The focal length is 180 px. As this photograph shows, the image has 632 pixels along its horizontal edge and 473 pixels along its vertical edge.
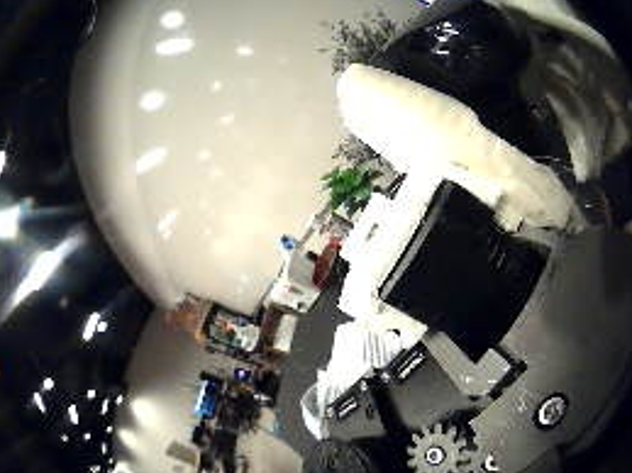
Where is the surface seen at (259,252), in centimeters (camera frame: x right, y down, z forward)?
(-37.8, 10.7, 122.2)

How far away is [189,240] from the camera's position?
51.90 inches

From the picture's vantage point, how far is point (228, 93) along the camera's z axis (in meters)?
0.598

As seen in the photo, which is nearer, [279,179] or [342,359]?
[342,359]

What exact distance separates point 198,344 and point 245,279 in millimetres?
5235

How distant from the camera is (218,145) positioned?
0.751 meters

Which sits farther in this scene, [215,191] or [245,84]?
[215,191]

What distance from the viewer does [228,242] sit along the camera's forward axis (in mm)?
1216

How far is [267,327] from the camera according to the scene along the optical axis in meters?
1.504

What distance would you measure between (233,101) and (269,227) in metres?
0.668

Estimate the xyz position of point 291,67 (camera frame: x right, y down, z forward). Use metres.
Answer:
(-0.100, -0.607, 0.507)

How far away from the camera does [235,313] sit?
220.1 centimetres

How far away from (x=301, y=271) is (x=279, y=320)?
38.36 inches

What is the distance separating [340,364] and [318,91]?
80.5 cm

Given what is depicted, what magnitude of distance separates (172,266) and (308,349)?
6.289 feet

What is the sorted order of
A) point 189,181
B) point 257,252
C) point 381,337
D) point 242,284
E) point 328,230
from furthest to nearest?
point 242,284 > point 257,252 > point 189,181 > point 328,230 > point 381,337

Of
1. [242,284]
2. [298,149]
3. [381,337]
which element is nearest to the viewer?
[381,337]

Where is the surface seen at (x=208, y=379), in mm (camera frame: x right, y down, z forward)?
(-2987, 3884, 3824)

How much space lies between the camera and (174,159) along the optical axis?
0.843 meters

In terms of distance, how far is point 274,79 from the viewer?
1.791ft

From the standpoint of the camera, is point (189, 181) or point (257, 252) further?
point (257, 252)

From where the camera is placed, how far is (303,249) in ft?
2.546

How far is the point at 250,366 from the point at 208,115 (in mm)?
6119
